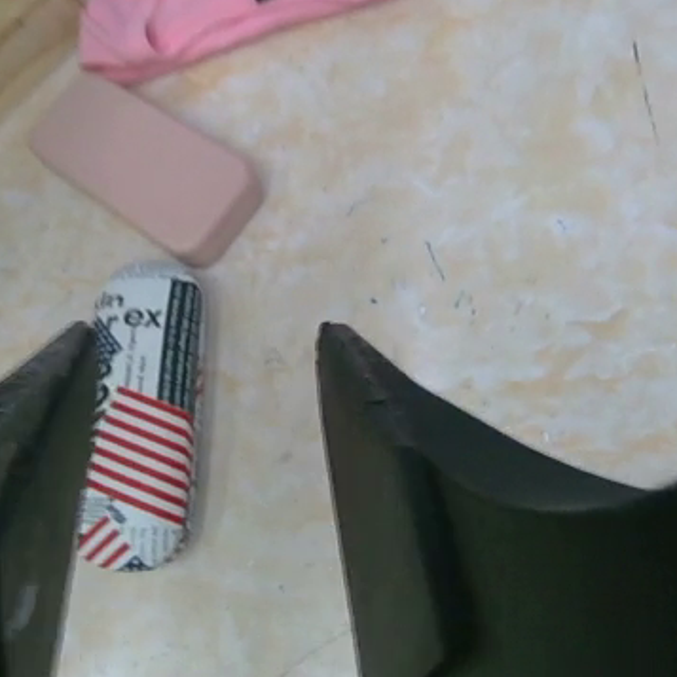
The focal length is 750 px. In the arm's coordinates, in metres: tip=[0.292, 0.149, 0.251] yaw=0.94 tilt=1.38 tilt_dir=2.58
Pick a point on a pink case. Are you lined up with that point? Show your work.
Pink case: pixel (169, 181)
Where the gripper would land, going straight down: (388, 506)
Gap right in the image ≈ -0.105 m
Gap up in the image ≈ 0.183 m
Image right, in the arm's axes = (cos(yaw), sin(yaw)) = (cos(0.94), sin(0.94)) = (0.590, 0.808)
Image up, in the arm's axes = (-sin(yaw), cos(yaw)) = (-0.808, 0.590)
Move = gap right · image right + gap up · image up = -0.105 · (0.590, 0.808) + 0.183 · (-0.808, 0.590) = (-0.210, 0.023) m
Goal = tip + move = (0.292, 0.149) + (-0.210, 0.023) = (0.082, 0.172) m
Length of the move = √((-0.210)² + 0.023²) = 0.211 m
Lined up (within 0.02 m)? 0.211 ≥ 0.02, so no
